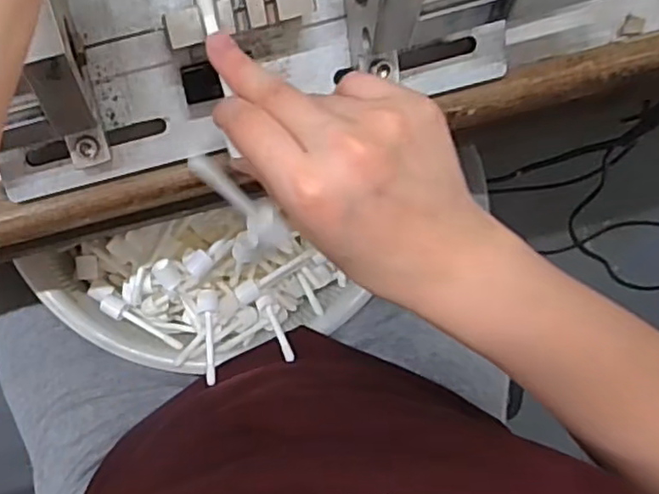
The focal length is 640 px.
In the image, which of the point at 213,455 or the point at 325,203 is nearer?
the point at 325,203

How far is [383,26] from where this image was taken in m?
0.314

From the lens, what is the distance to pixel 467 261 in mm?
287

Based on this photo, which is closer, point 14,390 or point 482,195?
point 14,390

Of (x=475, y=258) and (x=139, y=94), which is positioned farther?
(x=139, y=94)

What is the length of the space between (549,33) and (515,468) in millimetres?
249

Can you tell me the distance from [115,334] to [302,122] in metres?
0.328

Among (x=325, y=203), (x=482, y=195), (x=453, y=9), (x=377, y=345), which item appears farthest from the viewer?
(x=482, y=195)

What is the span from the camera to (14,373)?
0.526m

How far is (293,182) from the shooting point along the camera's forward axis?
259 millimetres

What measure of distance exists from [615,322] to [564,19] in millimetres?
193

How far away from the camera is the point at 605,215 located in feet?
4.009

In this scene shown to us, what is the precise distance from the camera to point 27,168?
332 millimetres

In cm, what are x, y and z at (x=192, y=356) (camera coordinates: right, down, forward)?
(-11.6, 9.2, 52.0)

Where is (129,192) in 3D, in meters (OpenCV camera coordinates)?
(-0.113, -0.031, 0.351)

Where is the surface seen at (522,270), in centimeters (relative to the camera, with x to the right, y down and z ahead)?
(8.0, 1.2, 29.4)

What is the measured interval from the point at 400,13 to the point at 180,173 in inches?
5.31

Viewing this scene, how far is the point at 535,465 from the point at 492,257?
0.303 ft

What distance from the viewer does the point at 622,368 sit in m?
0.291

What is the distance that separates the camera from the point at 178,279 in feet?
1.713

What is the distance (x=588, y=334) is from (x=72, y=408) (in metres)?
0.386

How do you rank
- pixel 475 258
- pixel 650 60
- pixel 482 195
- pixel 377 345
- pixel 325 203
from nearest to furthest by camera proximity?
1. pixel 325 203
2. pixel 475 258
3. pixel 650 60
4. pixel 377 345
5. pixel 482 195

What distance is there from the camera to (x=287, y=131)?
0.887 ft
